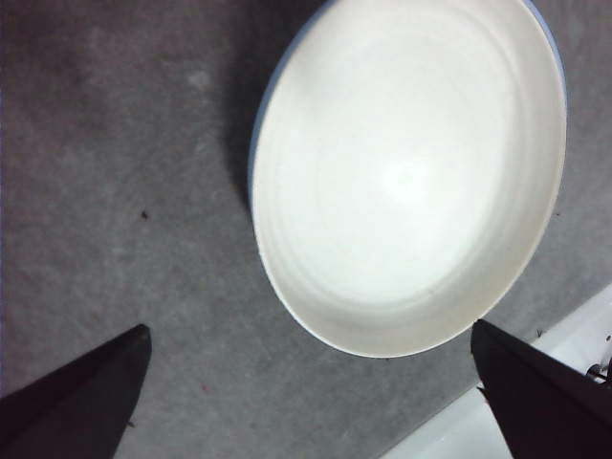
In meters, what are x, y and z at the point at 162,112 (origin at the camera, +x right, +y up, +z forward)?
(-0.069, 0.054, 0.200)

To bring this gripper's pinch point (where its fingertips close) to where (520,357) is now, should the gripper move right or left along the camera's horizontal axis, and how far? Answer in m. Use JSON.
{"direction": "right", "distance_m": 0.045}

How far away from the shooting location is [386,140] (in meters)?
0.240

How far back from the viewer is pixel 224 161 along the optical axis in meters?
0.218

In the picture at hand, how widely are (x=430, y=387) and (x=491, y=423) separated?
0.091 m

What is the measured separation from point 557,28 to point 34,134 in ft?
0.982

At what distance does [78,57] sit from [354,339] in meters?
0.190

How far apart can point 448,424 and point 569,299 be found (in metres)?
0.147

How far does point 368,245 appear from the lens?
259mm

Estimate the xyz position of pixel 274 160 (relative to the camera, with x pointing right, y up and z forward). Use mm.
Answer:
(-19, 34, 214)

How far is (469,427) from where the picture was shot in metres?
0.374

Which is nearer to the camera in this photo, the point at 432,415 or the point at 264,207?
the point at 264,207

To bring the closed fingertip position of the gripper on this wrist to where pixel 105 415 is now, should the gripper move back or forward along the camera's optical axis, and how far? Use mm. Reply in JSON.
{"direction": "back", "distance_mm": 23}

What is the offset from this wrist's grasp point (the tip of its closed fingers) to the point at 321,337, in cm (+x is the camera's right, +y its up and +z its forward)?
(0.3, -2.6, 10.1)

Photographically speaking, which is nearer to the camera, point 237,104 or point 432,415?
point 237,104

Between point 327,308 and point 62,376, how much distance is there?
0.549 ft

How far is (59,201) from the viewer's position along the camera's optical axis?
0.642 ft

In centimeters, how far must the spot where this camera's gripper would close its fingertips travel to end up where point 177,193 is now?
12.4

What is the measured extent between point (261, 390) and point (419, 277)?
0.406 feet

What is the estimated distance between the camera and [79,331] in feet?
0.717

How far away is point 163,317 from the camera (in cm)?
23.4

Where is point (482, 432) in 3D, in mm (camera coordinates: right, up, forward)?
(148, -178, 383)

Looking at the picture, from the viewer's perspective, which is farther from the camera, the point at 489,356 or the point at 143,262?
the point at 143,262

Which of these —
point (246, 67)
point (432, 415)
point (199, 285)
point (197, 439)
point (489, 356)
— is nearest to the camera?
point (489, 356)

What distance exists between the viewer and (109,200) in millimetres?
203

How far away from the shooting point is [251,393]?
0.895 ft

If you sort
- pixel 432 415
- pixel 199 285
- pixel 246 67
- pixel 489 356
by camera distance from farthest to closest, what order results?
pixel 432 415, pixel 199 285, pixel 246 67, pixel 489 356
